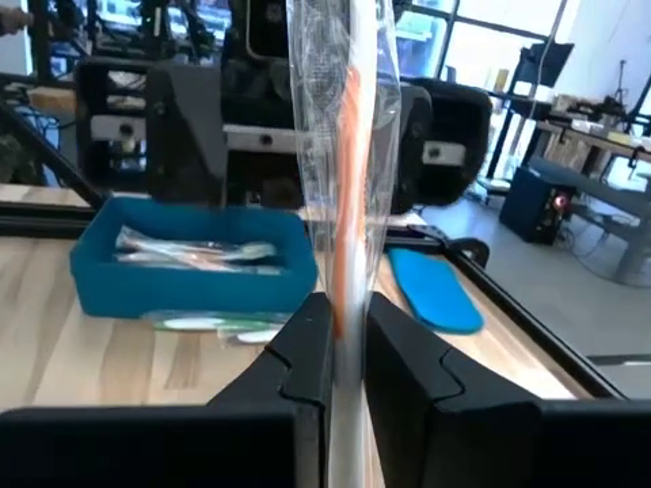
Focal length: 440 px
[request] Estimate depth: the wrapped toothbrush at (347, 204). Round it.
[reply] About 4 in from the camera.
[request] Estimate depth: the point at (539, 39). Round it.
[reply] About 143 in from the camera.
[request] Estimate depth: the point at (263, 83). Round it.
[reply] About 8 in from the camera.
[request] Estimate depth: the point at (99, 258). Round it.
[reply] About 18 in from the camera.
[request] Estimate depth: the point at (449, 259). Round it.
[reply] About 29 in from the camera.
